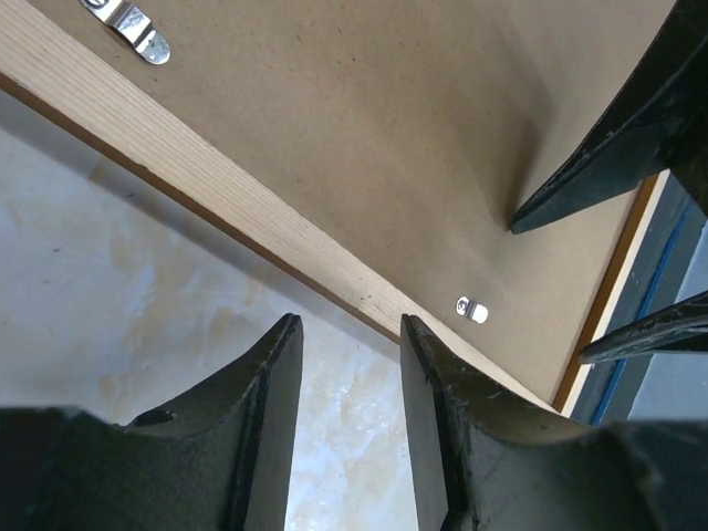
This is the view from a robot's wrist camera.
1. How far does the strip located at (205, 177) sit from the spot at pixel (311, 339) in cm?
7.9 cm
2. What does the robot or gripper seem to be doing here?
It seems to be handling or working on a wood-edged brown panel with small metal clips.
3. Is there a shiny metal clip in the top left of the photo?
Yes, there is.
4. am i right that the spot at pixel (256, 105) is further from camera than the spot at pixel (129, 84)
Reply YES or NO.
YES
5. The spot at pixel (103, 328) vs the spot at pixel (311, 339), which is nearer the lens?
the spot at pixel (103, 328)
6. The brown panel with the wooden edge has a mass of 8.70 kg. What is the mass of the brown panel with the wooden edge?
8.70 kg
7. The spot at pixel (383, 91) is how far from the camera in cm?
16.7 cm
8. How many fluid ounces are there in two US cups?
There are 16 US fluid ounces in two US cups.
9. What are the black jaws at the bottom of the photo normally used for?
They are normally used for gripping and holding objects.
